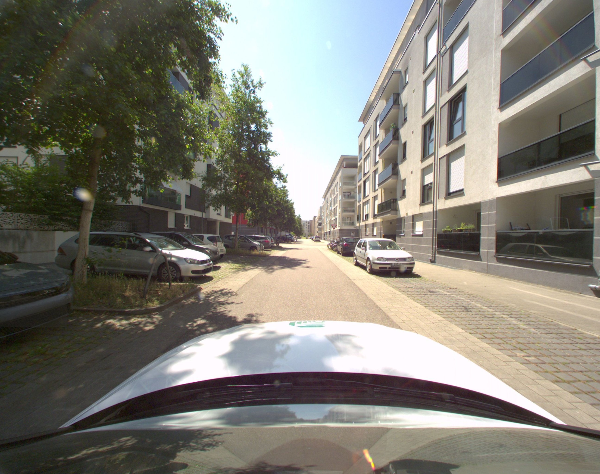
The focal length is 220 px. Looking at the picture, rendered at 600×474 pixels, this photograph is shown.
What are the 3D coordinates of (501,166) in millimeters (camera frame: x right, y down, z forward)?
(7537, -2628, 8577)

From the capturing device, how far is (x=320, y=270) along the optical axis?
9779 mm

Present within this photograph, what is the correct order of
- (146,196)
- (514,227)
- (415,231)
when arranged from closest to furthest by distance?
(146,196) < (514,227) < (415,231)

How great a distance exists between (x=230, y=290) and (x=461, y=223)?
12.7 meters

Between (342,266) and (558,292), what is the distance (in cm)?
694

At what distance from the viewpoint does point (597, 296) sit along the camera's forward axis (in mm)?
5514

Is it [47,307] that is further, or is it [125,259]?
[125,259]

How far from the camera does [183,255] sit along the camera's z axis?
7.02 metres

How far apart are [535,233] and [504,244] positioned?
1.15 meters

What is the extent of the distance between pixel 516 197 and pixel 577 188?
1532 millimetres

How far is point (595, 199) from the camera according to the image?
227 inches

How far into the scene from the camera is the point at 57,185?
10.2 metres

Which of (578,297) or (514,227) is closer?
(578,297)

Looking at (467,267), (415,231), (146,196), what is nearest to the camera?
(146,196)

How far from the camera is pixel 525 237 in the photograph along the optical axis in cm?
767

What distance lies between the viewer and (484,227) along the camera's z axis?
927 centimetres

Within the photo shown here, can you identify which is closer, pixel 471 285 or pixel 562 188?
pixel 471 285

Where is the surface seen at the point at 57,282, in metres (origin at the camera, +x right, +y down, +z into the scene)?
(-3.73, 0.69, 3.40)

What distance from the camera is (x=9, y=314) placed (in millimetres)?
2798

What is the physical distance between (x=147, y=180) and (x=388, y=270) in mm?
9136

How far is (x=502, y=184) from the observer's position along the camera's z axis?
8.48 metres

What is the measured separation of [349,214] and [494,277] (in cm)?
4169

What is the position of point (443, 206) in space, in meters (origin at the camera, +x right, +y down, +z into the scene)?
(7.48, -1.56, 12.06)
